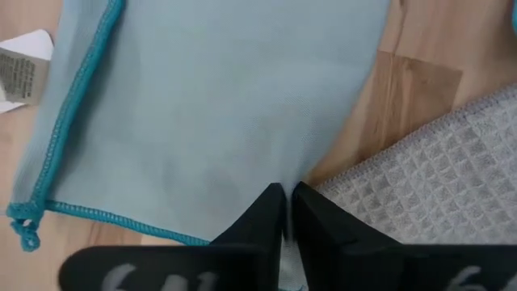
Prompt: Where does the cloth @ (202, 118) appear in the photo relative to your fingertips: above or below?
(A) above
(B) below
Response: (A)

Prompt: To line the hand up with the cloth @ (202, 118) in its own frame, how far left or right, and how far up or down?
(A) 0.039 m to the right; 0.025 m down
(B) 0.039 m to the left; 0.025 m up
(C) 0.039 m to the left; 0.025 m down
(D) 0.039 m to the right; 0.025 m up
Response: (B)

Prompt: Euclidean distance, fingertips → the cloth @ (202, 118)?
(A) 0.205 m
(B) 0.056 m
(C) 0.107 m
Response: (B)

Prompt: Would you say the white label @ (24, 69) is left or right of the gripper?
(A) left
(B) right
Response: (A)

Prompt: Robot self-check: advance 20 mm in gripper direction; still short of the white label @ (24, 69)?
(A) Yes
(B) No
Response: (A)

